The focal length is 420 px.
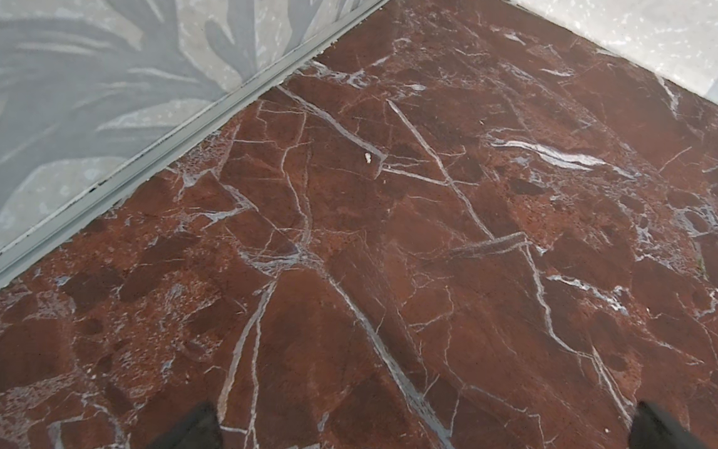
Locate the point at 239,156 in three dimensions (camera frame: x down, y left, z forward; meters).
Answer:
(-0.045, 0.079, 0.304)

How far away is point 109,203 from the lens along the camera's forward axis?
28.1 cm

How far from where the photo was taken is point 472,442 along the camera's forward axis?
219 millimetres

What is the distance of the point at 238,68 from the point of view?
397 mm

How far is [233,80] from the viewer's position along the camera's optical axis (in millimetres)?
399

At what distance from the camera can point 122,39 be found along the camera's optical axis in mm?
300

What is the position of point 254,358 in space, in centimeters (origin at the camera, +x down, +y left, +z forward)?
(6.4, 5.2, 23.7)

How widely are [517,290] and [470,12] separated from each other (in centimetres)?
30.1

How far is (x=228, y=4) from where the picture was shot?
0.35m

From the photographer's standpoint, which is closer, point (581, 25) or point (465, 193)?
point (465, 193)

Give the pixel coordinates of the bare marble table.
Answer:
(475, 234)

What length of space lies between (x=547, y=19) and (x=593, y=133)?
0.17m

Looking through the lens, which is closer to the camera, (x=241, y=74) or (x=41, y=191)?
(x=41, y=191)

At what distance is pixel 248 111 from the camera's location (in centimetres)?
32.5

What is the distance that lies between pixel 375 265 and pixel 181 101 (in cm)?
21.8

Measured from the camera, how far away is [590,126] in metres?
0.35

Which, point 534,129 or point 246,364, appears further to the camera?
point 534,129

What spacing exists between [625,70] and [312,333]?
1.299ft
